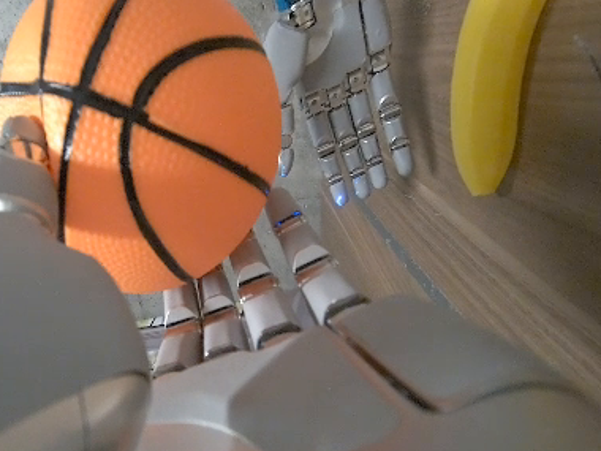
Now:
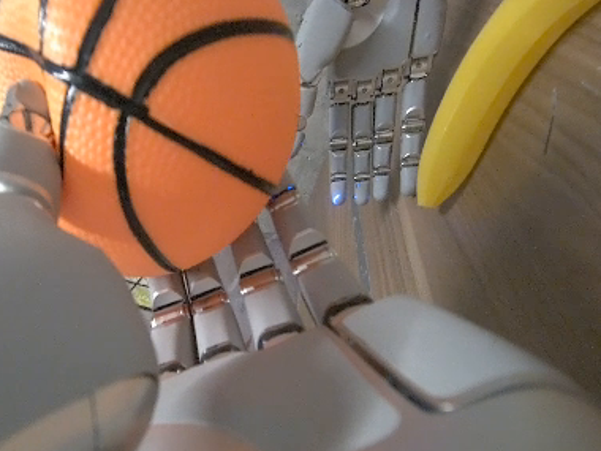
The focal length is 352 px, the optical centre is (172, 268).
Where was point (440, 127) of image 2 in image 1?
[463, 116]
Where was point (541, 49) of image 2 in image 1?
[536, 11]
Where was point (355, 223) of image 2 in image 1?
[390, 244]
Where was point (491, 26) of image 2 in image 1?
[473, 14]
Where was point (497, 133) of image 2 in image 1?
[527, 99]
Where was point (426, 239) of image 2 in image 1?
[497, 226]
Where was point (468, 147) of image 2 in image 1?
[504, 122]
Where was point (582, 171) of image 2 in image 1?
out of view
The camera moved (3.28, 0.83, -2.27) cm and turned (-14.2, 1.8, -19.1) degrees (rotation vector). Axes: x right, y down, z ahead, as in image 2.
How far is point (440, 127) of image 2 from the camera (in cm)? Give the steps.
Same point in image 1: (463, 116)
Lens distortion: small, but non-square pixels can throw off triangulation
Estimated depth ≈ 24.6 cm
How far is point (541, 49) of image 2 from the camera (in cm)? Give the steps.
Same point in image 1: (536, 11)
Lens distortion: small, but non-square pixels can throw off triangulation
Estimated depth ≈ 20.4 cm
